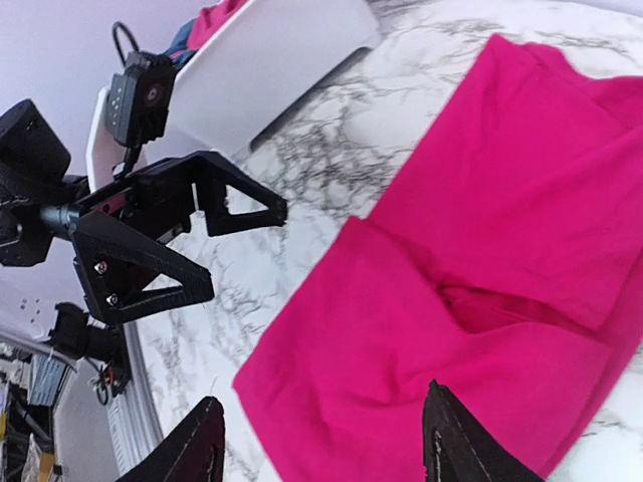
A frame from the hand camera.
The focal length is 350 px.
Give me the fingertip distance to the red cloth at (489, 276).
Answer: 15.6 cm
